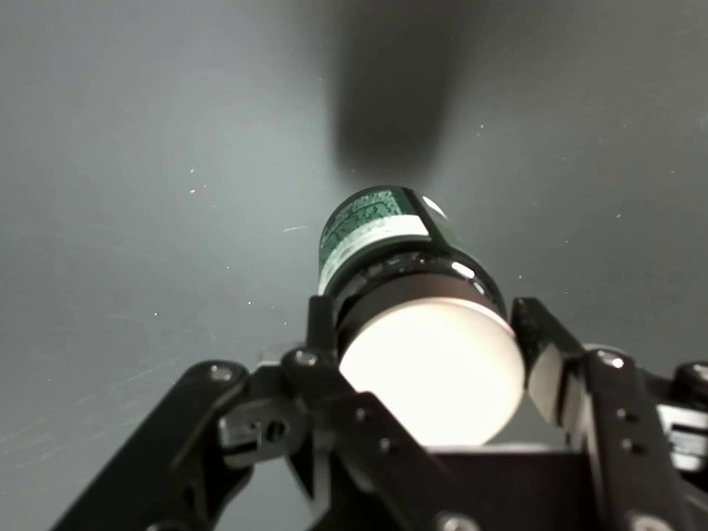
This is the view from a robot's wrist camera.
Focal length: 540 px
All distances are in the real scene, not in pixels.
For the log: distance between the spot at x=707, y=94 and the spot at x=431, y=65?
6.3 inches
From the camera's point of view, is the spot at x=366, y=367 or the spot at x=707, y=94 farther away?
The spot at x=707, y=94
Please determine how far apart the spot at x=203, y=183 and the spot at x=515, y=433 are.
12.2 inches
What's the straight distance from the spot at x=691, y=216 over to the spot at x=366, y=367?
11.9 inches
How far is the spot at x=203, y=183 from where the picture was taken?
12.8 inches
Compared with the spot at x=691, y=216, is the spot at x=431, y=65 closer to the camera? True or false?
True
